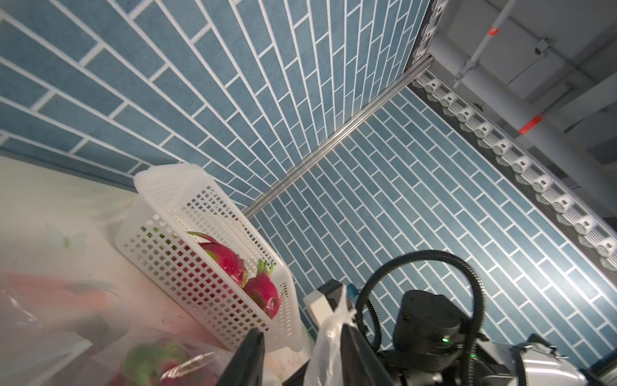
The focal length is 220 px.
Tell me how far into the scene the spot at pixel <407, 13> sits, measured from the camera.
Estimated at 57.5 centimeters.
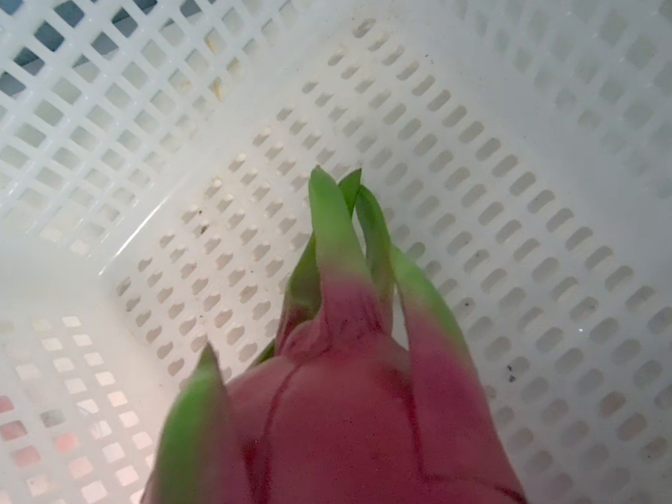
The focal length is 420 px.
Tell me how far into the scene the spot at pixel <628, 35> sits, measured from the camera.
Estimated at 13.8 centimeters.
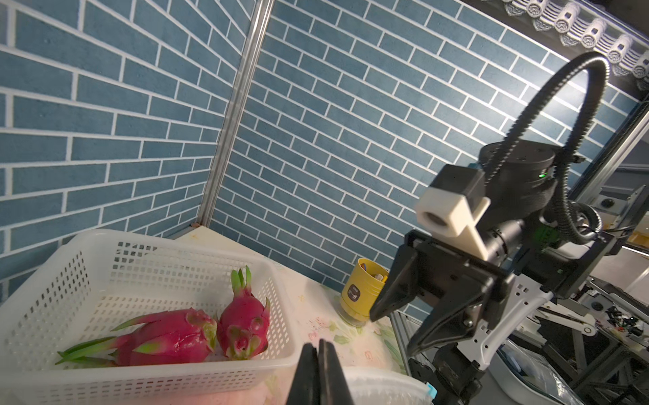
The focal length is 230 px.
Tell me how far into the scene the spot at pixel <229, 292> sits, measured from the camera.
Estimated at 50.6 centimeters.
